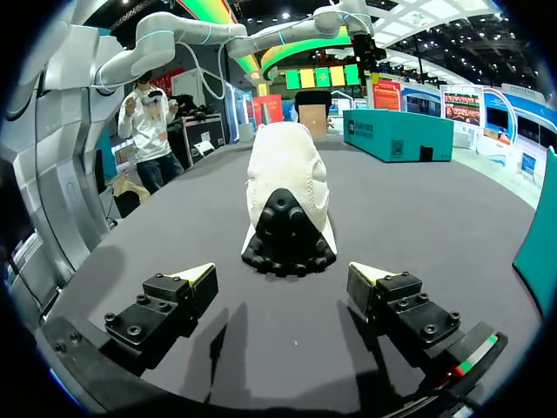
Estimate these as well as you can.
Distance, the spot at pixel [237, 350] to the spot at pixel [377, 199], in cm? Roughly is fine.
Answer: 26 centimeters
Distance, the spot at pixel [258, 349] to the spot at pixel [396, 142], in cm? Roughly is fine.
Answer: 50 centimeters
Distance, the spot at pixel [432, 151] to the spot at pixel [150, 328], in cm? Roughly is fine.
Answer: 64 centimeters
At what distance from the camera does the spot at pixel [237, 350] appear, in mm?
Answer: 92 millimeters
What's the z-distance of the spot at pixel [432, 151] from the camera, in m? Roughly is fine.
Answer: 0.40 meters
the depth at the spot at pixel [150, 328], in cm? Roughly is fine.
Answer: 4 centimeters
